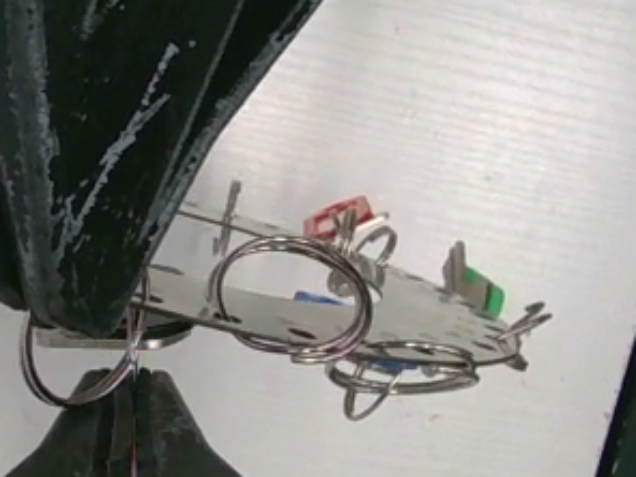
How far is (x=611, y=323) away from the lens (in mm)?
389

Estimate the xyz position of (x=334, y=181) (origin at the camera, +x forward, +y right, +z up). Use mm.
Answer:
(365, 4, 21)

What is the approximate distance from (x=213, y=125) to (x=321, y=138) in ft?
0.809

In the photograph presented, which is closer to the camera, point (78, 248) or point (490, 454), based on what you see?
point (78, 248)

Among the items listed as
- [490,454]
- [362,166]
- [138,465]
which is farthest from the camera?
[490,454]

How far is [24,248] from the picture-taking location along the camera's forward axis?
10.2 cm

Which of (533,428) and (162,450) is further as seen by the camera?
(533,428)

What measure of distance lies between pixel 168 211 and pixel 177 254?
9.65 inches

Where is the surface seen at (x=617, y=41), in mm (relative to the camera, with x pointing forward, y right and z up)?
(373, 108, 72)

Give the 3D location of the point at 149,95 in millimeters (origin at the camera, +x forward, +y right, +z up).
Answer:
(109, -20, 17)

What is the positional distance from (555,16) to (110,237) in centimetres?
29.2

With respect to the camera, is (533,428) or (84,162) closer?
(84,162)

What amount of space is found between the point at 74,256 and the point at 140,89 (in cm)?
2.1

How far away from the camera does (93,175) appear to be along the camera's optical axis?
0.105 metres

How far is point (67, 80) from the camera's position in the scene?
97 millimetres

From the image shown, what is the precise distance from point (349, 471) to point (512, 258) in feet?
0.346

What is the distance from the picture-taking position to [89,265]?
0.109 metres

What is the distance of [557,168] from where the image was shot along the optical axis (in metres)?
0.377

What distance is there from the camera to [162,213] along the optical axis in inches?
4.55

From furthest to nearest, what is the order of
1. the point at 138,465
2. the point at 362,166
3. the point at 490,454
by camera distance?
the point at 490,454 → the point at 362,166 → the point at 138,465

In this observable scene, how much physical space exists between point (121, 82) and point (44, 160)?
0.044ft

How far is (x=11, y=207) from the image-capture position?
0.100 meters

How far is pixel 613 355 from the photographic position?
0.391m
